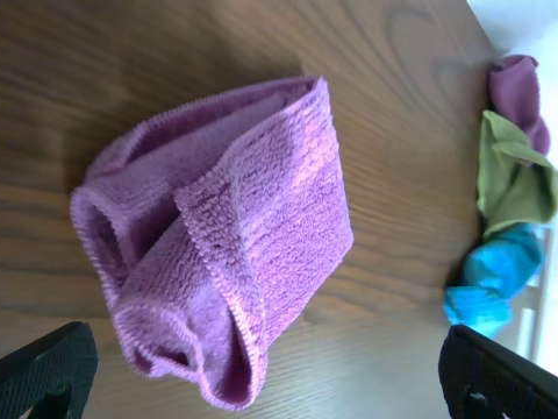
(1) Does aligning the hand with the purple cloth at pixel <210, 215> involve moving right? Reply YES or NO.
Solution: NO
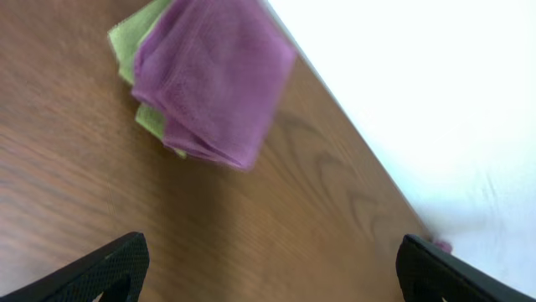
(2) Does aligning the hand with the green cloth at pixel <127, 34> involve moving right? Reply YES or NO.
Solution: NO
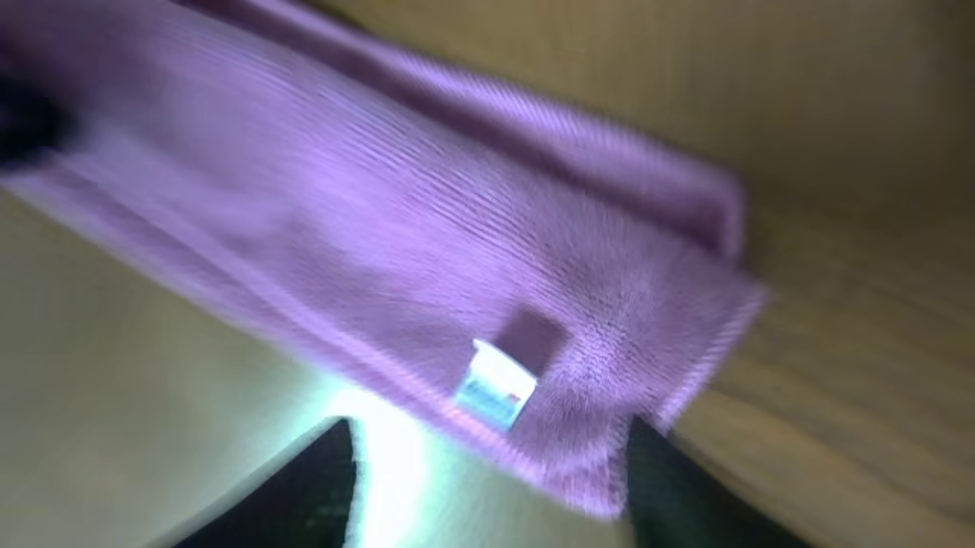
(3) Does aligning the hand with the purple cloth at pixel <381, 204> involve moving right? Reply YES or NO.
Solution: NO
